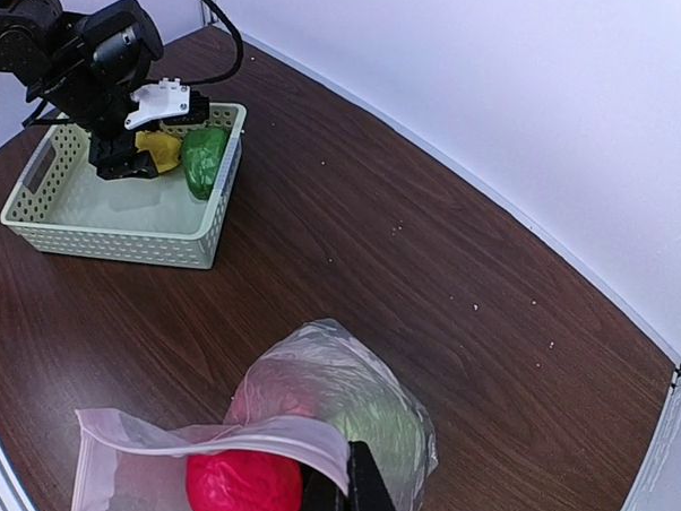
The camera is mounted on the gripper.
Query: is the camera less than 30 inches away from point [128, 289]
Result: Yes.
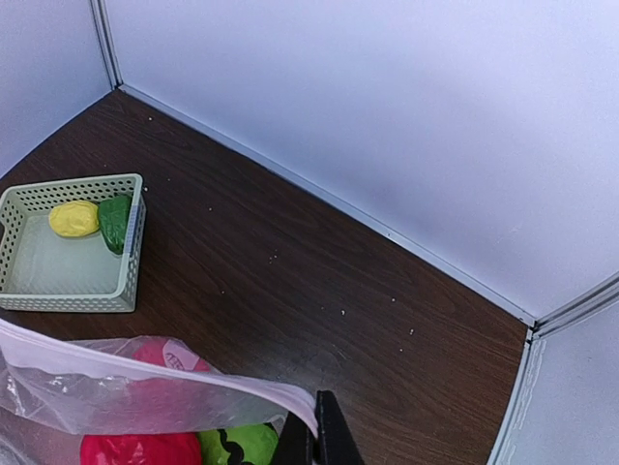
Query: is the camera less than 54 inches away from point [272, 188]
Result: Yes.
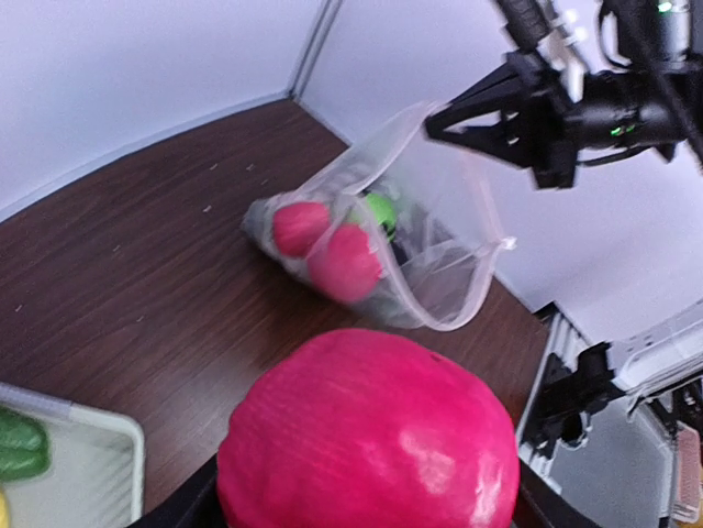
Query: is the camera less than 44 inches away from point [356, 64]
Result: Yes.
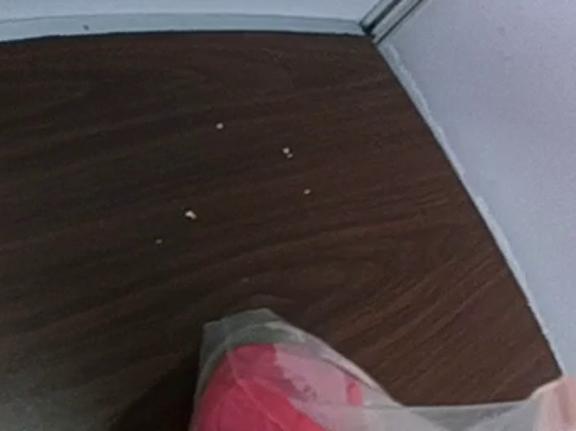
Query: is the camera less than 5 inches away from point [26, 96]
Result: No.
